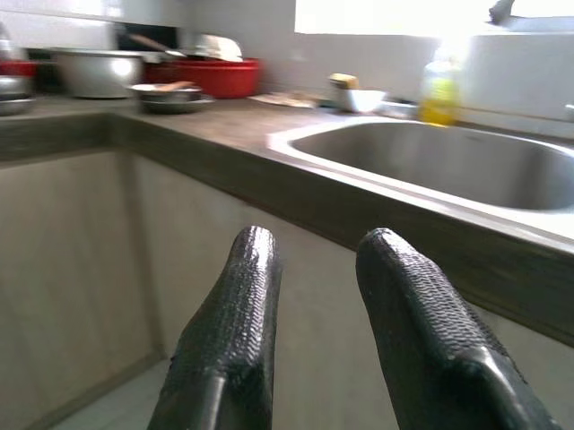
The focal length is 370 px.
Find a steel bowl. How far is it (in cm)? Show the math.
Location: (146, 91)
Edge pixels: (133, 92), (201, 94)
Size in pixels = √((201 − 133)² + (94 − 92)²) = 68 px
True size ≈ 14.7 cm
Distance = focal length × true size ÷ size in pixels = 370 × 14.7 ÷ 68 = 80.0 cm
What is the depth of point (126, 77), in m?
0.980
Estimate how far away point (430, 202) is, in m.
0.367
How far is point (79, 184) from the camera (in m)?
0.827
